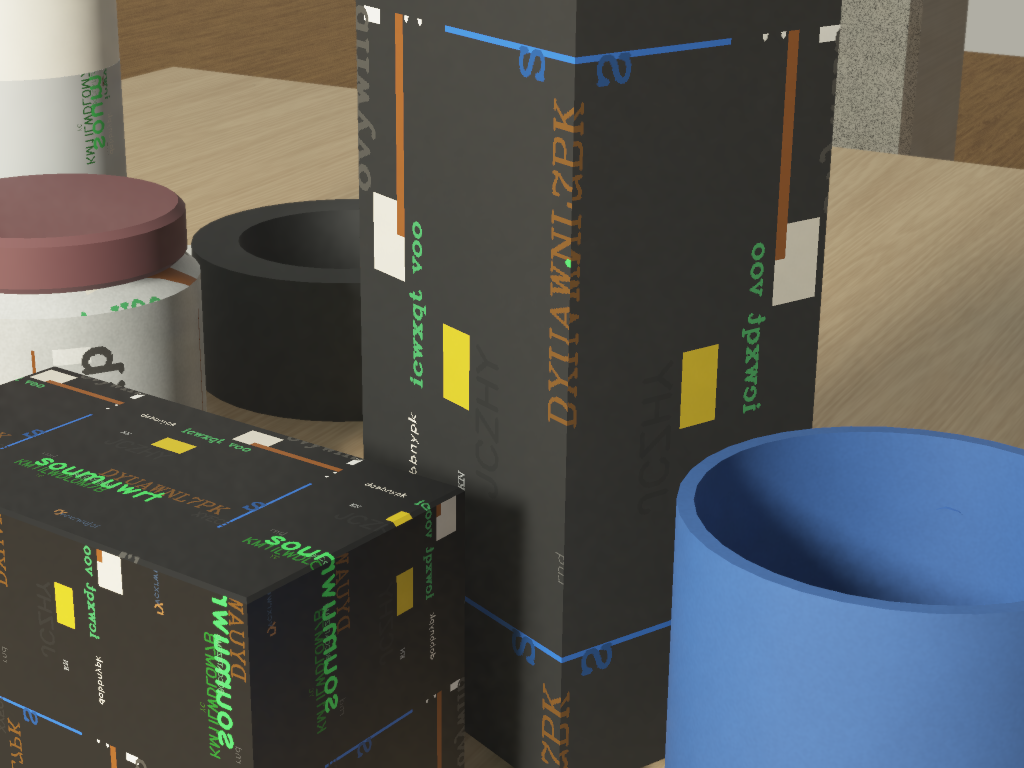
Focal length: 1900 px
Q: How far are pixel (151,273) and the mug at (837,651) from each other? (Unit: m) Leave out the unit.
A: 0.260
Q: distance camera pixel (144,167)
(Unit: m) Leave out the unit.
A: 0.961
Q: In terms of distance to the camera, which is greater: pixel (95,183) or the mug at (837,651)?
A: pixel (95,183)
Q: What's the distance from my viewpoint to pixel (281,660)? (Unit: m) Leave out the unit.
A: 0.345
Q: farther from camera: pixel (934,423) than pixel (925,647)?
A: Yes.
